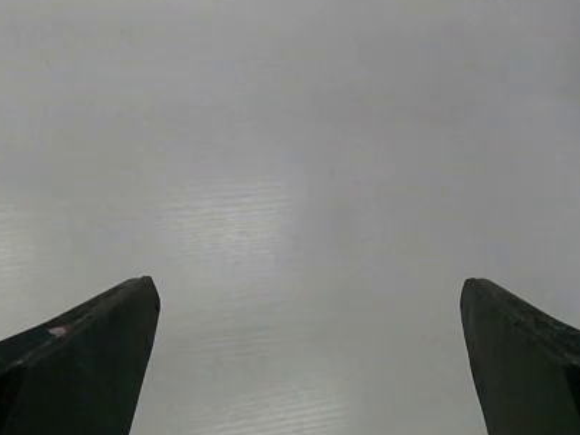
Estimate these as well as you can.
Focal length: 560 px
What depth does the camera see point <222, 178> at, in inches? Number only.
14.3
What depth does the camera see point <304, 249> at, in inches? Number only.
15.0
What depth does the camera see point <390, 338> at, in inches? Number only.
15.7
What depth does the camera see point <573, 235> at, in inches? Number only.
19.4
